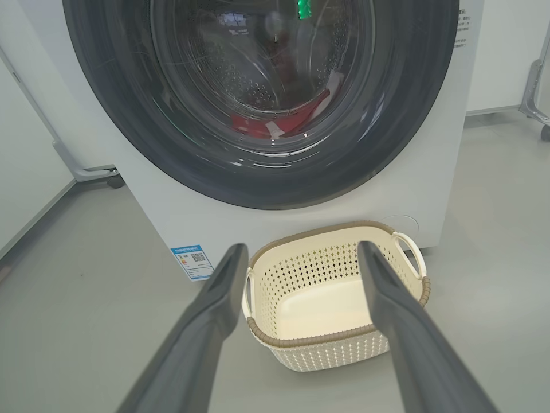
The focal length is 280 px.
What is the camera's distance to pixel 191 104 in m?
0.440

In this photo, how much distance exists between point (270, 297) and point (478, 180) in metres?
0.693

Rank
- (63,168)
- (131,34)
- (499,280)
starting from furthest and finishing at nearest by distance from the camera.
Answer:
(63,168)
(499,280)
(131,34)

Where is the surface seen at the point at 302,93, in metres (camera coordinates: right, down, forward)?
(0.046, -0.185, 0.461)

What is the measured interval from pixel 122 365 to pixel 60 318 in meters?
0.242

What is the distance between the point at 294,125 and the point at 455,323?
0.443 meters

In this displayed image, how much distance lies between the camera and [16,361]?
56.9 cm

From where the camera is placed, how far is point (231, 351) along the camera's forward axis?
501 mm

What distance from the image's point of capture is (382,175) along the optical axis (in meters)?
0.472

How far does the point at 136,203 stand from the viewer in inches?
39.77

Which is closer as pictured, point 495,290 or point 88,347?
point 495,290

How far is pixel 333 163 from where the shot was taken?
1.416ft

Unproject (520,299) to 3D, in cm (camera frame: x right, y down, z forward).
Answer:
(45.2, 17.1, 46.1)

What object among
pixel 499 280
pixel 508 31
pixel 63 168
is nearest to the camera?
pixel 499 280

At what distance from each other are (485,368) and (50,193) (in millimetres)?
1307

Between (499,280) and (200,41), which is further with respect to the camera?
(499,280)

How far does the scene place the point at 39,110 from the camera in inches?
39.03

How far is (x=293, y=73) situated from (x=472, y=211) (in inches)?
22.42

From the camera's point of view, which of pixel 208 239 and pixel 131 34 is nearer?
pixel 131 34

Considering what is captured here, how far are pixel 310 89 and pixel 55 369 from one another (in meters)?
0.702

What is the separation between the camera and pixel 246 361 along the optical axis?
483mm

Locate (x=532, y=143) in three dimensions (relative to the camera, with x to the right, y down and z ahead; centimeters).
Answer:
(87.0, -21.6, 86.3)

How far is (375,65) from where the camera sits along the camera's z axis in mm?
380
